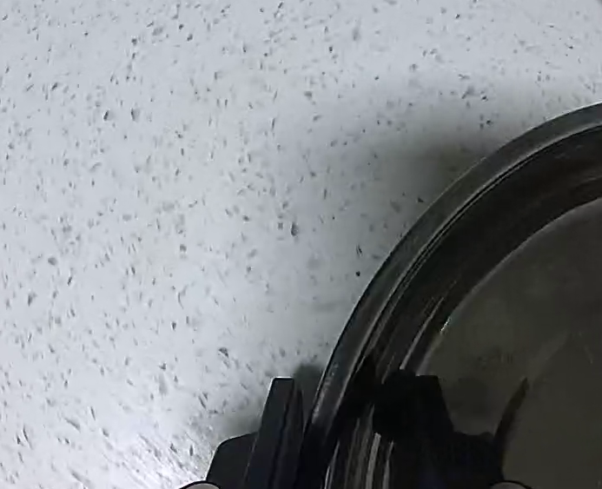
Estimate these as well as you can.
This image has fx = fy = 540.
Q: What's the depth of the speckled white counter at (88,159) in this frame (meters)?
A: 0.171 m, roughly.
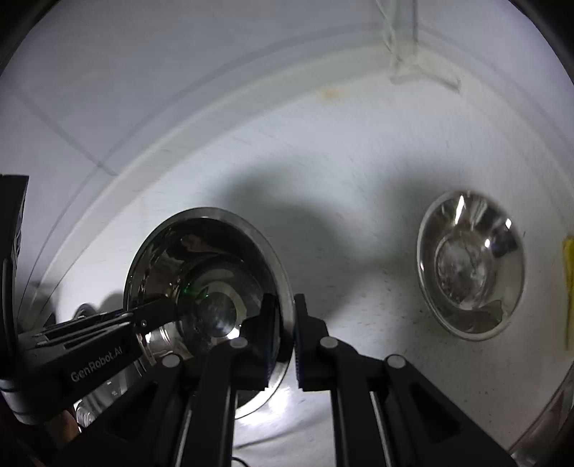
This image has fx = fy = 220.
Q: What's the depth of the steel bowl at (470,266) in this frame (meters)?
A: 0.142 m, roughly.
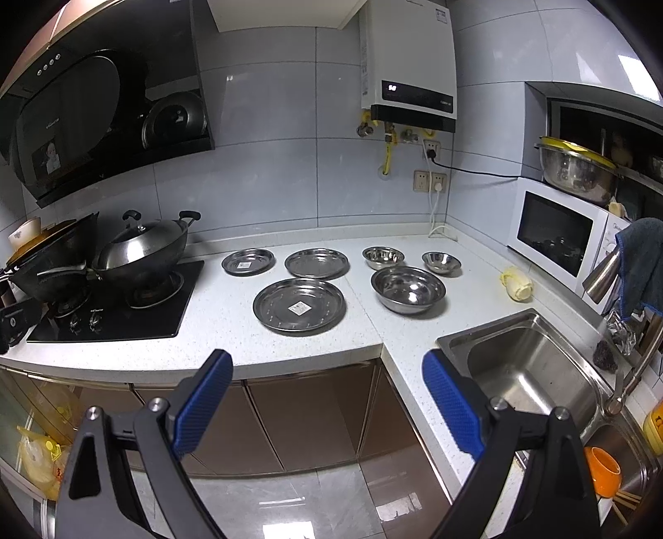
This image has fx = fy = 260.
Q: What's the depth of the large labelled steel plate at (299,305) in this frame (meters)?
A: 0.610 m, roughly.
